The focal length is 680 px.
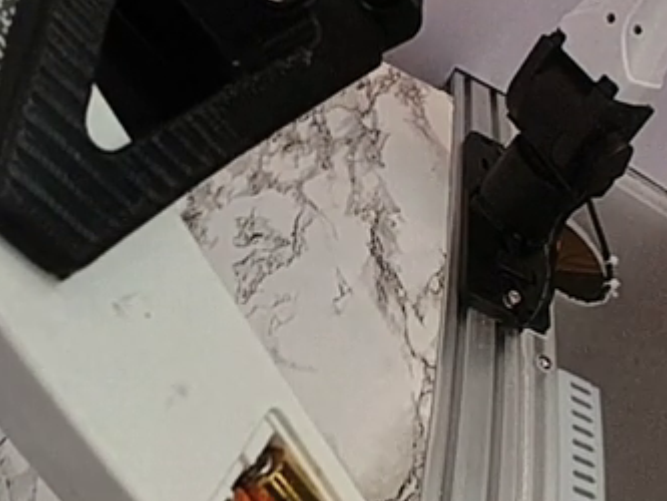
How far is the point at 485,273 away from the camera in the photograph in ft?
1.447

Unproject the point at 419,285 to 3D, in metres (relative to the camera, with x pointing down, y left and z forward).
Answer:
(0.022, -0.054, 0.425)

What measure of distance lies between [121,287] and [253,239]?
1.020 feet

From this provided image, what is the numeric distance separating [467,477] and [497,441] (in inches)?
1.39

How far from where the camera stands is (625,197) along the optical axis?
636 mm

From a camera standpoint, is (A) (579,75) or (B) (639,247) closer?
(A) (579,75)

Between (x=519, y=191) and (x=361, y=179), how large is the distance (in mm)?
110

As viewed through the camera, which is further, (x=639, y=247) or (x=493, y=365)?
(x=639, y=247)

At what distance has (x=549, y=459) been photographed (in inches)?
14.68

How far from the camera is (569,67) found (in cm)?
39.3

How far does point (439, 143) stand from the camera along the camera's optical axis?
0.551 m

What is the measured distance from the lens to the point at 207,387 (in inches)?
3.56

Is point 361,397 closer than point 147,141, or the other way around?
point 147,141

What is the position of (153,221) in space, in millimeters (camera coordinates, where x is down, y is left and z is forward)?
(-4, 24, 90)

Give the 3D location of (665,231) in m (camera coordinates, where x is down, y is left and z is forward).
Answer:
(-0.022, -0.336, 0.631)

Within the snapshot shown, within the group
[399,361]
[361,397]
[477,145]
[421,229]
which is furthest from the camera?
[477,145]

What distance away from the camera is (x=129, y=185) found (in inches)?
3.13

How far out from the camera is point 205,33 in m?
0.113

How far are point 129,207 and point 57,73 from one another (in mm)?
19

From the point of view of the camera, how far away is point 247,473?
0.313 feet

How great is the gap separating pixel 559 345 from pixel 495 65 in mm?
320

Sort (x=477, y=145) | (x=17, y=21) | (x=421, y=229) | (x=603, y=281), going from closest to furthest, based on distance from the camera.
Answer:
(x=17, y=21)
(x=421, y=229)
(x=603, y=281)
(x=477, y=145)

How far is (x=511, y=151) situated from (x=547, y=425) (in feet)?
0.613
